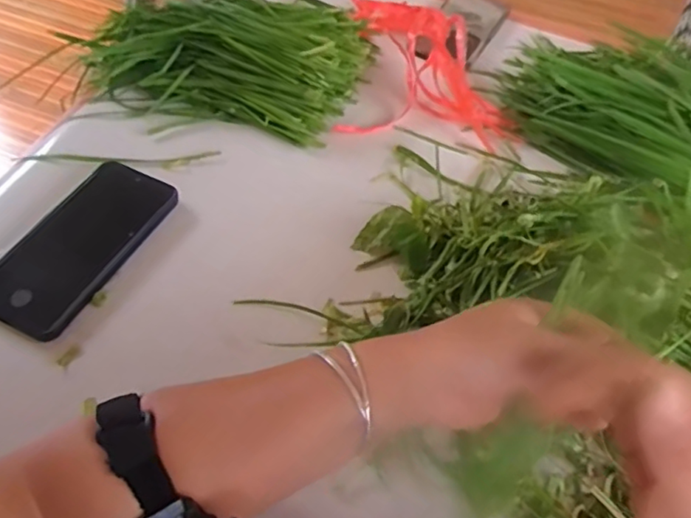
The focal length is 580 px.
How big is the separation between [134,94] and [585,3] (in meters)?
2.227

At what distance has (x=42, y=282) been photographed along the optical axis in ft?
1.409

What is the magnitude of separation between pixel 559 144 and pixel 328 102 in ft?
0.788

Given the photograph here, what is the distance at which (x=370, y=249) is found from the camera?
48.8 centimetres

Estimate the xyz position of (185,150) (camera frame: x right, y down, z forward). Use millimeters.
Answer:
(-150, -102, 544)

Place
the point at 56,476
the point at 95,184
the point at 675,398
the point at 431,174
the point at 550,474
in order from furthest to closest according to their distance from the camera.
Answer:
the point at 431,174, the point at 95,184, the point at 550,474, the point at 56,476, the point at 675,398

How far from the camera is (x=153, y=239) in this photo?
46.9 centimetres

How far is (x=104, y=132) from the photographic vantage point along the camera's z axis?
553mm

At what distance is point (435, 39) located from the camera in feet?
2.116

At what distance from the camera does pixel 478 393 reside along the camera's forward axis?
1.034ft

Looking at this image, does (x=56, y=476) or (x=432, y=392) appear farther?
(x=432, y=392)

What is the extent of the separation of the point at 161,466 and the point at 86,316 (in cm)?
18.1

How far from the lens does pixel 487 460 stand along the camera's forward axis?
1.211 feet

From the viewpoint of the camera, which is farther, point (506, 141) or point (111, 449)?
point (506, 141)

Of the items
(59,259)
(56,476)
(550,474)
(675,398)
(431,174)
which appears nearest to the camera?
(675,398)

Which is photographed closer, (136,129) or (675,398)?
(675,398)

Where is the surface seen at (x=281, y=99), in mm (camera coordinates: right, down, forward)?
(-61, -154, 558)

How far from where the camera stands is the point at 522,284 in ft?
1.340

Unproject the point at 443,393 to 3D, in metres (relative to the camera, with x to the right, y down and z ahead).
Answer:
(0.053, 0.073, 0.316)

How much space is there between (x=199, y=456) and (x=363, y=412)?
8.6cm

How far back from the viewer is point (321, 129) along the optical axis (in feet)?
1.863

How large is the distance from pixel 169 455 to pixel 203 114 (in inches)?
14.54

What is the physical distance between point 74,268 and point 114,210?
0.061 m
